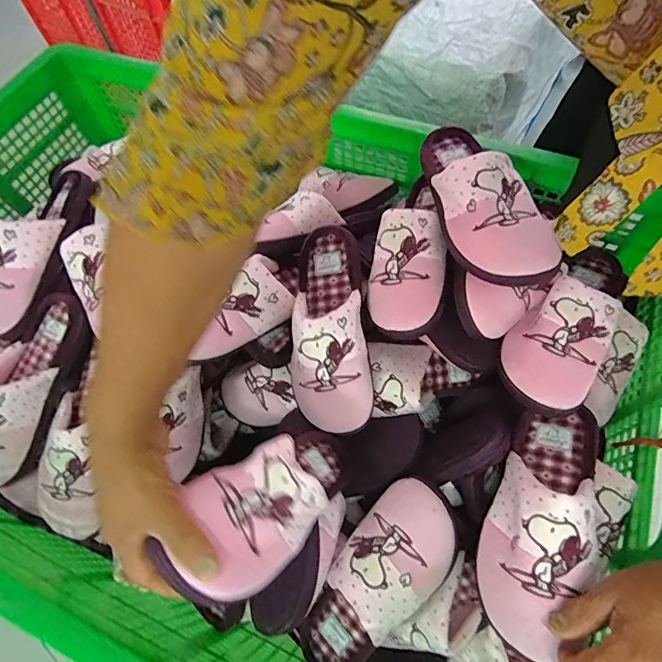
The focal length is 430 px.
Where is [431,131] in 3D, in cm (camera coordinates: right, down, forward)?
(13.1, -25.9, 56.0)

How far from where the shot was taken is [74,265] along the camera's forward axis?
50.2cm

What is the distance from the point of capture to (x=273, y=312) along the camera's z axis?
0.514 metres

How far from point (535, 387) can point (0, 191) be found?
84.7cm

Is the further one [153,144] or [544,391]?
[544,391]

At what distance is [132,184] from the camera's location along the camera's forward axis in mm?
242

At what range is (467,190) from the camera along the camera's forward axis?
17.17 inches

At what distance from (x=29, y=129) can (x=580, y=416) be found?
3.015ft

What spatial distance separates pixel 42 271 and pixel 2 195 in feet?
0.927

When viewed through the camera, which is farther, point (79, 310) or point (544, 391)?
point (79, 310)

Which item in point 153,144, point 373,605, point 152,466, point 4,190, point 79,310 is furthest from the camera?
point 4,190

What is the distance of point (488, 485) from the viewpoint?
496 millimetres

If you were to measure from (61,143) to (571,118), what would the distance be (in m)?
0.840

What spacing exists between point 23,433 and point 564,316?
63.3cm

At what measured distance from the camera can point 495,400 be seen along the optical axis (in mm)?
513

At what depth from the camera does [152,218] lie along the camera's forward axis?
0.809 ft

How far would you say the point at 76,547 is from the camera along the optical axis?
53.1 centimetres

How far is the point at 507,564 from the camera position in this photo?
384 mm

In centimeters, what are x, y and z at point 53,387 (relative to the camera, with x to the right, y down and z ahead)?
(-34.2, 7.0, 52.9)

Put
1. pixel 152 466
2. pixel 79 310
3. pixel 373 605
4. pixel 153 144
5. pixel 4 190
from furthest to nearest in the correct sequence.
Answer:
1. pixel 4 190
2. pixel 79 310
3. pixel 373 605
4. pixel 152 466
5. pixel 153 144

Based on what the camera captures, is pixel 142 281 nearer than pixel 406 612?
Yes

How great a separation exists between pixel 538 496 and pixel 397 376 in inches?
7.71

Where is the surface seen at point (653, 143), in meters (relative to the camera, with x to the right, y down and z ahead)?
(0.150, -0.087, 0.200)
